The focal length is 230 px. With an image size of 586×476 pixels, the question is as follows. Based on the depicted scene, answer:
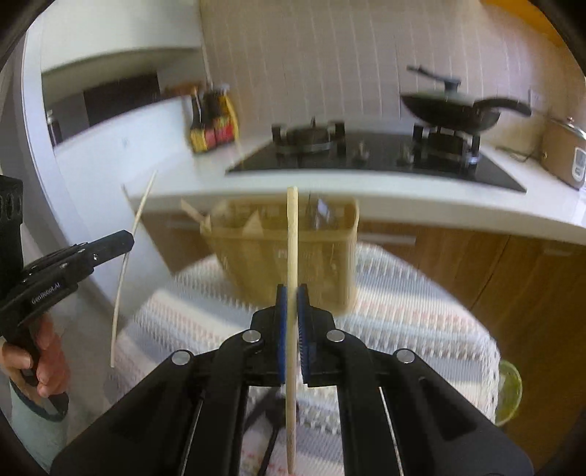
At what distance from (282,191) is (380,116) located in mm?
640

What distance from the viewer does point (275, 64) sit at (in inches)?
28.37

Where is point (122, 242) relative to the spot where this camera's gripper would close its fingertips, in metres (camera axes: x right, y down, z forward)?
(-0.143, -0.033, 0.019)

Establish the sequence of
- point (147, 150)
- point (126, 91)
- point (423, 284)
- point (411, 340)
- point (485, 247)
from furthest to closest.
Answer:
point (126, 91) > point (147, 150) > point (485, 247) > point (423, 284) > point (411, 340)

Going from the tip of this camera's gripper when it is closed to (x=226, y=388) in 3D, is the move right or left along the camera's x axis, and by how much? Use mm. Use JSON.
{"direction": "left", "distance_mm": 19}

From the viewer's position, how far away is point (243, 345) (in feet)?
0.22

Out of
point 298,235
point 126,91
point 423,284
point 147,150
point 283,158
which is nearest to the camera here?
point 298,235

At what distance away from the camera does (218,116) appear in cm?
77.9

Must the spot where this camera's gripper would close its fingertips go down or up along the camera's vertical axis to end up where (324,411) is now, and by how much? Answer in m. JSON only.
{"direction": "down", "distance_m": 0.160}

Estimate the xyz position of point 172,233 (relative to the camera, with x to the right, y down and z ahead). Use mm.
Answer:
(-359, -14, 608)

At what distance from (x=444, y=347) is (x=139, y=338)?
19.05 inches

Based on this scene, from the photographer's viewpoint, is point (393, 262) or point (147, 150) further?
point (147, 150)

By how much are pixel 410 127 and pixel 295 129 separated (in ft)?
1.55

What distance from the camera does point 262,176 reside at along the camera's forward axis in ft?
1.52

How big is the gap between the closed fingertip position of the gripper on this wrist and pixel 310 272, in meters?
0.13

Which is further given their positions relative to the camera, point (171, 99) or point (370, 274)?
point (171, 99)

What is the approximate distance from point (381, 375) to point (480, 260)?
1.575 ft

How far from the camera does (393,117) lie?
72.7 centimetres

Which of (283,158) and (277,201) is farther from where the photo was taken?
(283,158)

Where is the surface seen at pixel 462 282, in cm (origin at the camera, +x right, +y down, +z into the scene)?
(39.1, 10.3, 40.3)

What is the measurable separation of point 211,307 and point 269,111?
84.2cm

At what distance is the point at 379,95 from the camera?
694 millimetres

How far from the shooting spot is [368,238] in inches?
15.98

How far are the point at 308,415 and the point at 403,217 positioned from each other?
12.92 inches

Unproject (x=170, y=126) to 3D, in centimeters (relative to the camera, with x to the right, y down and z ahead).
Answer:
(-45.8, -42.1, 68.2)

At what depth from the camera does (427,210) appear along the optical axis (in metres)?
0.32

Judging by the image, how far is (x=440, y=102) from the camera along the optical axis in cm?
36.0
